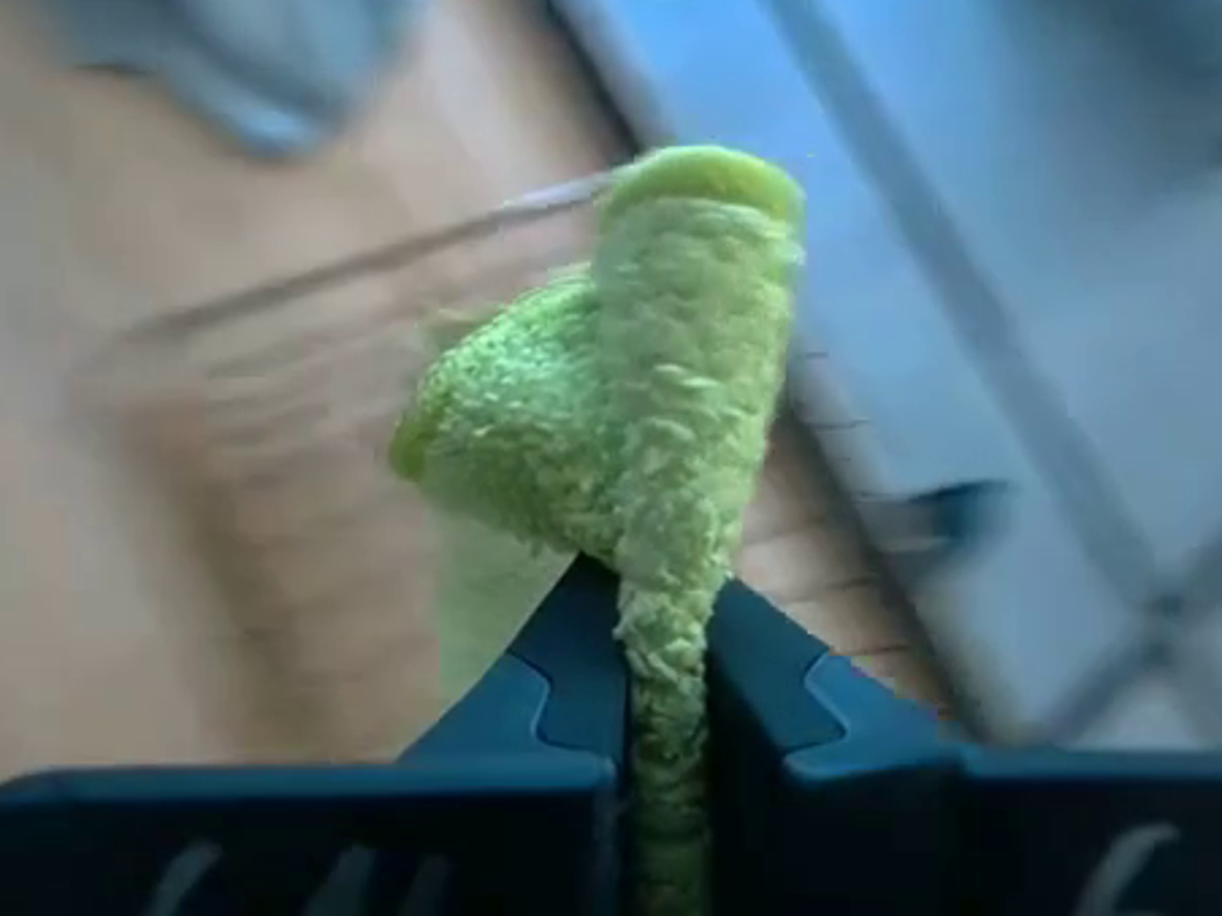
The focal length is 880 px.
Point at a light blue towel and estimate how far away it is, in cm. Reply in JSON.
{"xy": [261, 23], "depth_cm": 39.3}
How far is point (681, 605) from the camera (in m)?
0.08
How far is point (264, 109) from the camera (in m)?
0.40
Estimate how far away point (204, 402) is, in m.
0.35
